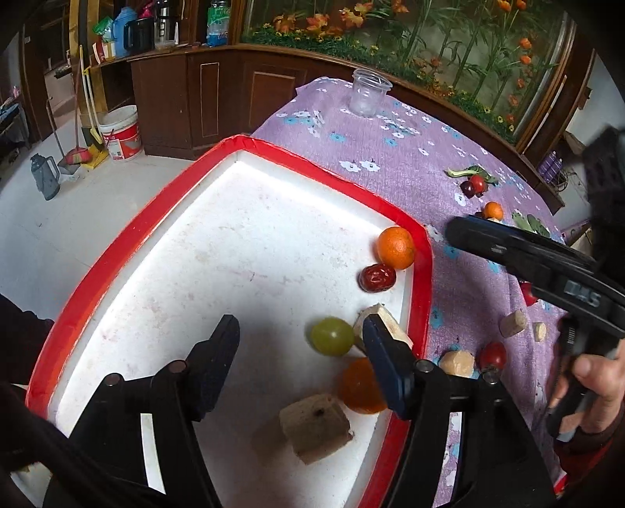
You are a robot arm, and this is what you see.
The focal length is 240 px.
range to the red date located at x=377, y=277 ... 17 centimetres
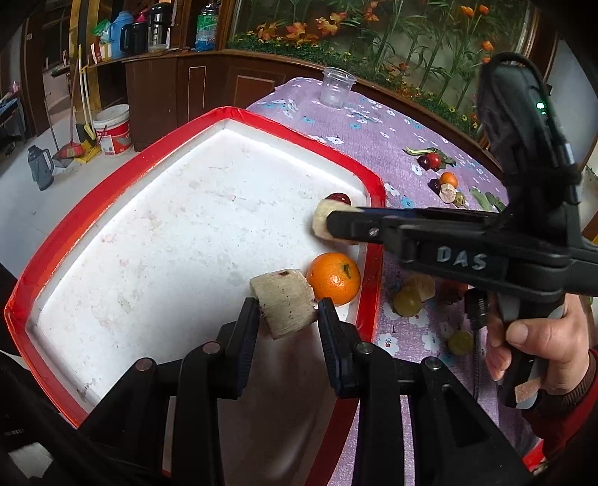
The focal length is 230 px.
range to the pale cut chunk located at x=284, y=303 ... 11 centimetres
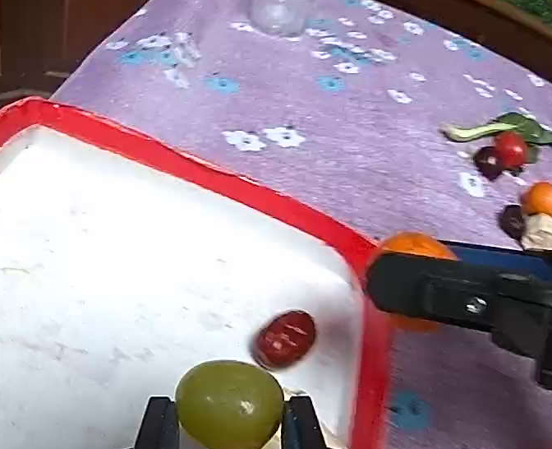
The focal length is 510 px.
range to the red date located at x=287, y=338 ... 20 centimetres
